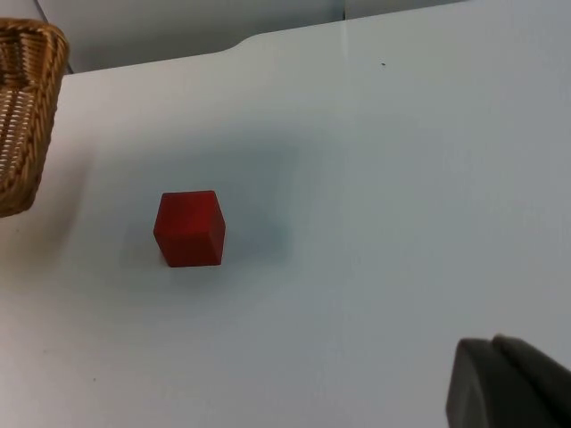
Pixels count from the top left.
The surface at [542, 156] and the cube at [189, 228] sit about 35.0cm from each other.
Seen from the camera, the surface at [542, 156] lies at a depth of 53.8cm.
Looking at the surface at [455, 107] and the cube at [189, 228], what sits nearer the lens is the cube at [189, 228].
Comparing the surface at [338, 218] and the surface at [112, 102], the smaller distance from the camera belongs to the surface at [338, 218].
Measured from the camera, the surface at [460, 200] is 51.6cm away.
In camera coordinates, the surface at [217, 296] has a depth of 48.0cm.
